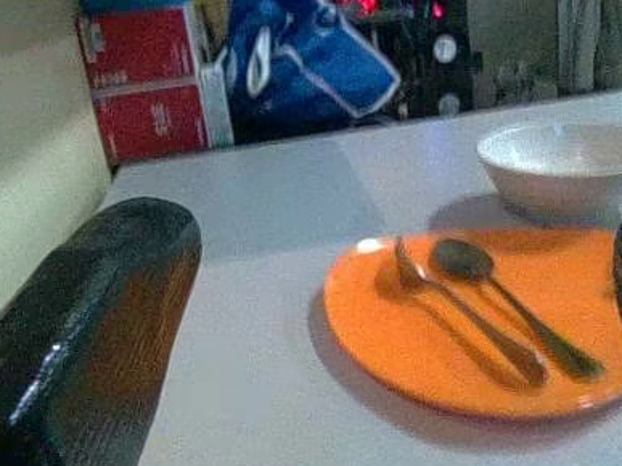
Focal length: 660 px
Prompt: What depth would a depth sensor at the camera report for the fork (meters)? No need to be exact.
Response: 0.42

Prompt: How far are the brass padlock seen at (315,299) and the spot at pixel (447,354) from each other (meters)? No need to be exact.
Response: not visible

